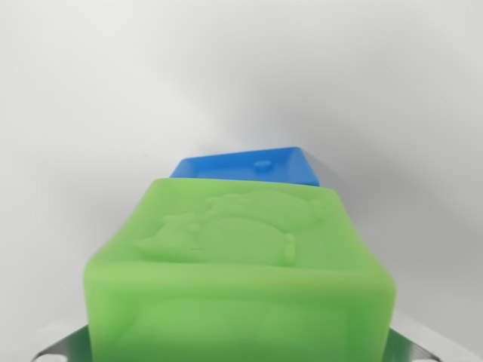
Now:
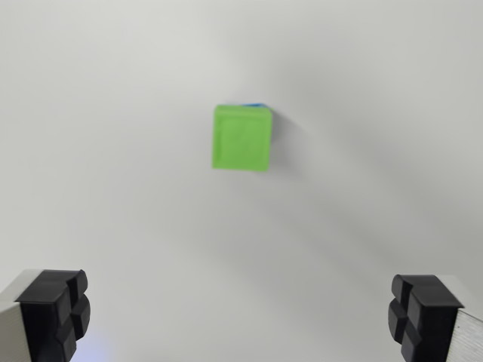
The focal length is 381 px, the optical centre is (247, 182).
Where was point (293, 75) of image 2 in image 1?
[382, 71]
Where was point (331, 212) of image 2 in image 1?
out of view
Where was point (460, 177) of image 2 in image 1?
out of view
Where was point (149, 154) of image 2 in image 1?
[13, 271]
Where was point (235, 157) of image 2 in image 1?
out of view
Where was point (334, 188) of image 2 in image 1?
[468, 345]
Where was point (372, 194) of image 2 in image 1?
out of view
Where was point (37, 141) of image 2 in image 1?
out of view
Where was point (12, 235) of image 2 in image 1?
out of view
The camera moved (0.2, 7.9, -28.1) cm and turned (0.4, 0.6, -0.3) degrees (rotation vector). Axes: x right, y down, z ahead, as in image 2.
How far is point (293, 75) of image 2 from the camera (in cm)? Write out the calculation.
In image 1: (382, 71)
Lens distortion: small
Without the rotation = (382, 71) rotated by (-0.4, -0.6, 0.3) degrees = (378, 75)
Disparity in x = 378 - 293 = 85 px
Pixels from centre = 378 - 247 = 131 px
Depth = (focal length * move right - pixels from centre * move ahead) / disparity = (381 * 0.2 - 131 * (-28.1)) / 85 = (76.2 - (-3681.1)) / 85 = 3757.3 / 85 = 44.2 cm
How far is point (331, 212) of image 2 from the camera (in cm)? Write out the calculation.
In image 1: out of view, so can't triangulate
Depth by eye ≈ 48.9 cm
